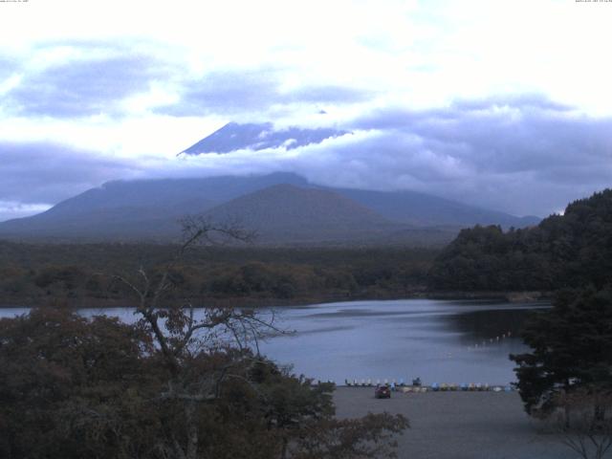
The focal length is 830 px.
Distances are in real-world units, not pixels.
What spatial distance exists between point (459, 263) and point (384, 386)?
46662 millimetres

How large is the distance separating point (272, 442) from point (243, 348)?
881mm

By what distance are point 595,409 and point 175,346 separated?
834cm

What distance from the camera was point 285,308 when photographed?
57625 mm

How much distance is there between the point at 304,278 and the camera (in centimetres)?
6638

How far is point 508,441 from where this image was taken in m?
15.3

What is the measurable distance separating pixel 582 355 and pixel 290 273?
49.9 meters

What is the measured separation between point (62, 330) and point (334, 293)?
197ft

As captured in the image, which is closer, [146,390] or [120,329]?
[146,390]

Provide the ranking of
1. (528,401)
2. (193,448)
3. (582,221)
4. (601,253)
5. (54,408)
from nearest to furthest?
1. (193,448)
2. (54,408)
3. (528,401)
4. (601,253)
5. (582,221)

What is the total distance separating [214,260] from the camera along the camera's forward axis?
72562mm

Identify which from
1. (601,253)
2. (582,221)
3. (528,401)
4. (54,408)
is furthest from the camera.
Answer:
(582,221)

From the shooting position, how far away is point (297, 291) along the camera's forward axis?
6378 centimetres

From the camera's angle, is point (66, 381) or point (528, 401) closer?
point (66, 381)

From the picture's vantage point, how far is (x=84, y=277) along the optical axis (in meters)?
39.6

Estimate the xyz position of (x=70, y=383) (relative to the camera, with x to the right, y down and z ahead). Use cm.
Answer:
(-247, 162, 871)

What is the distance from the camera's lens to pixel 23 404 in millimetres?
8750

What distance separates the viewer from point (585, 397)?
40.3 ft

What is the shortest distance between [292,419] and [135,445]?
14.2ft

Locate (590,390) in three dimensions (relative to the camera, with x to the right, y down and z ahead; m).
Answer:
(4.81, 2.72, 14.06)

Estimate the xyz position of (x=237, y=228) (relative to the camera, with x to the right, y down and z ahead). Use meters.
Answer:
(-0.55, -0.01, 6.73)

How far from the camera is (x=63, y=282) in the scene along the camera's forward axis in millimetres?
45062

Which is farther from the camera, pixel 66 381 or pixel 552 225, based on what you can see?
pixel 552 225
